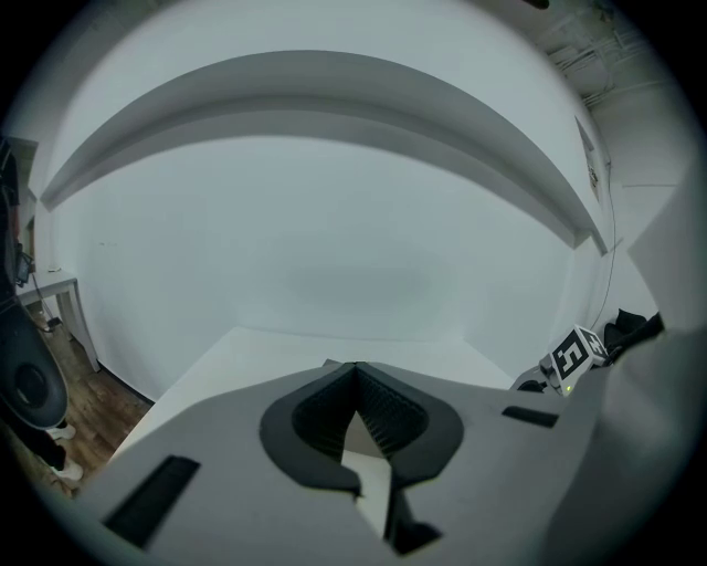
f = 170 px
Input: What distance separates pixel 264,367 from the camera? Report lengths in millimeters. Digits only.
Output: 316
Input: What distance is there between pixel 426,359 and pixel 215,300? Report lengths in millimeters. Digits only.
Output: 648
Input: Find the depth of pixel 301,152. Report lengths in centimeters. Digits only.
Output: 36.6
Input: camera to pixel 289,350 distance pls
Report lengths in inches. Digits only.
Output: 15.5
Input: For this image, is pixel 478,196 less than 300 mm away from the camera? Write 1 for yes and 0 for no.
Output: 0
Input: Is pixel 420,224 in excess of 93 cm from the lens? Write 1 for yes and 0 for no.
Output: 0
